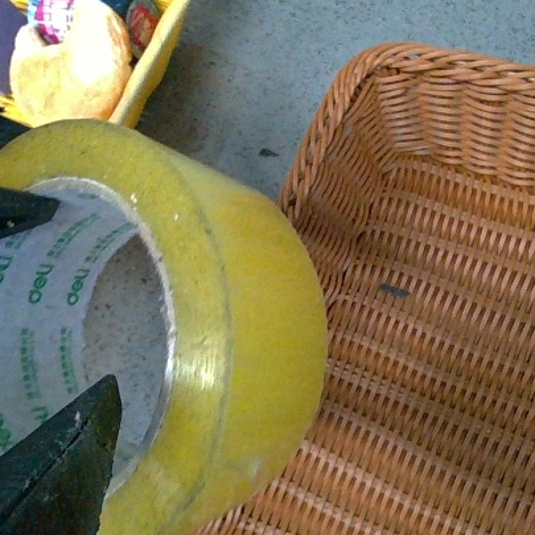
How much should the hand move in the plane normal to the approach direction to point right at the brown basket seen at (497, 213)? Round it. 0.11 m to the right, 0.05 m down
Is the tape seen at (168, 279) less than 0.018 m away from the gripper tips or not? no
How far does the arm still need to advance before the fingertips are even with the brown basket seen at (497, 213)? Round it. 0.20 m
